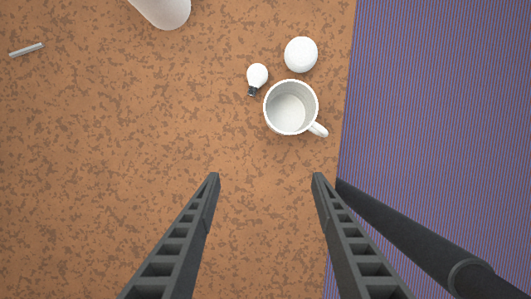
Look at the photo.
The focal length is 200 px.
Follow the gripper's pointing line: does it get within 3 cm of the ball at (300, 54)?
no
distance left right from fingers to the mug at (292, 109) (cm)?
right: 5.0 cm
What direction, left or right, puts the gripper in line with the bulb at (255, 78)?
left
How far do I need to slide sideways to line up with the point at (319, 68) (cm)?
right: 10.0 cm
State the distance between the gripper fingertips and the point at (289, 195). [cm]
27.2 cm
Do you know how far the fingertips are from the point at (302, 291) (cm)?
38.3 cm
